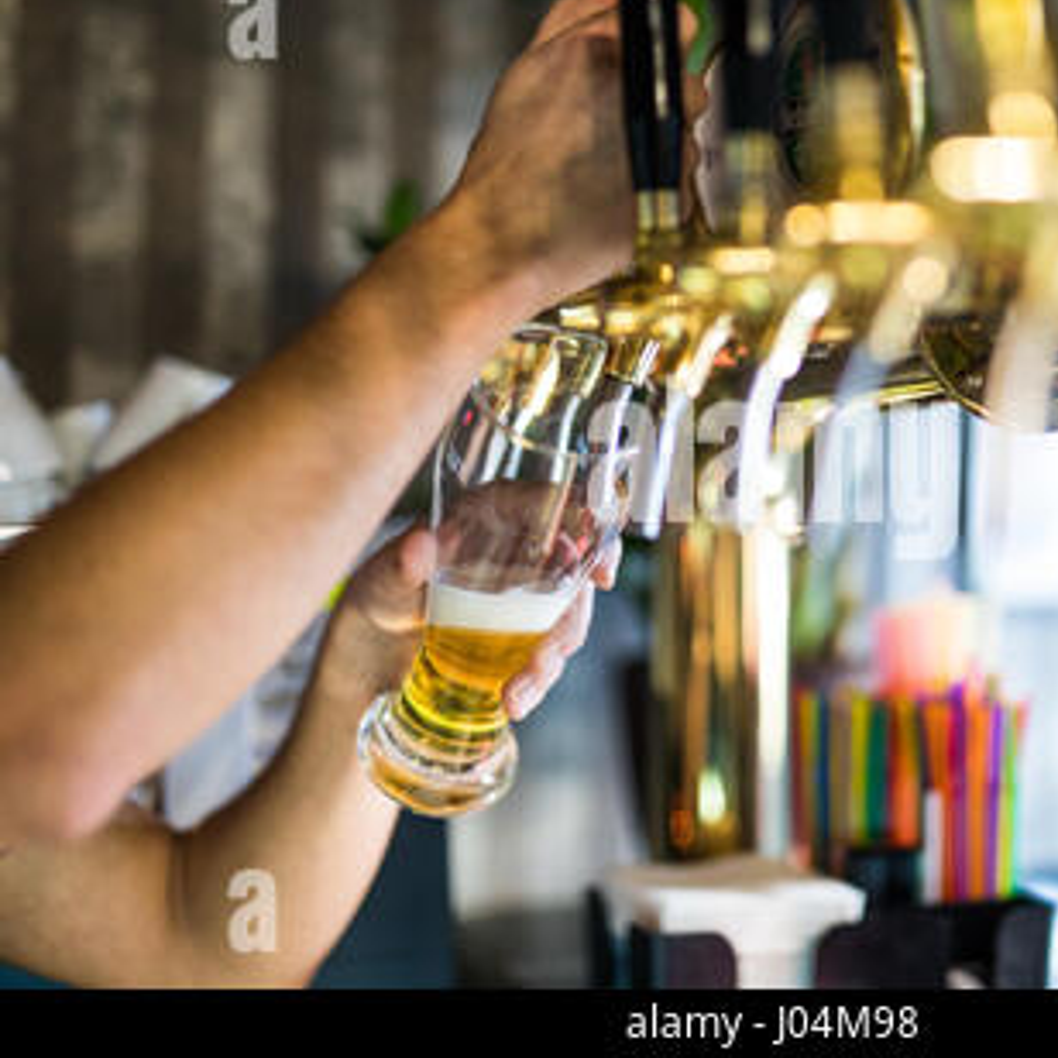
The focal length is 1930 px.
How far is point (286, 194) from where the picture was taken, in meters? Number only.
2.117
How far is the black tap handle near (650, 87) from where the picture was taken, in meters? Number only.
0.720
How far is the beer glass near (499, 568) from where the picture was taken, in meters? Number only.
0.838
